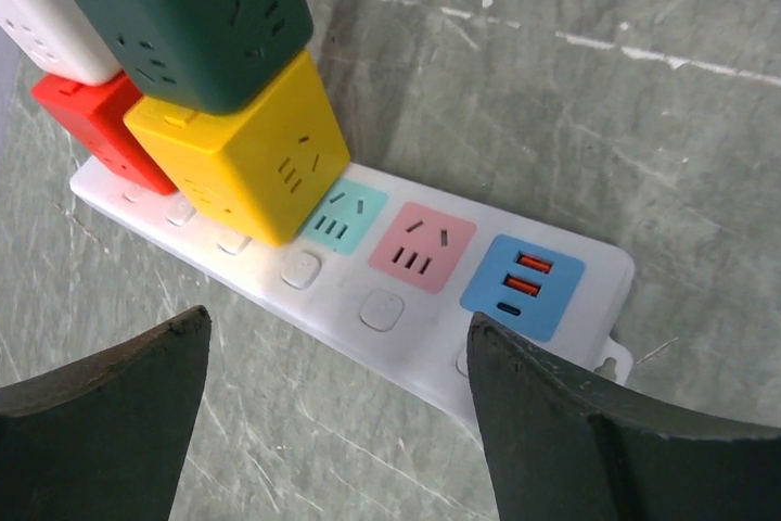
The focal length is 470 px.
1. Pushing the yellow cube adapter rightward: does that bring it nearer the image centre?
Yes.
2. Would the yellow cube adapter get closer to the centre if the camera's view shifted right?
No.
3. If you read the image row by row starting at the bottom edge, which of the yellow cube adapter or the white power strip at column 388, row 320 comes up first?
The white power strip.
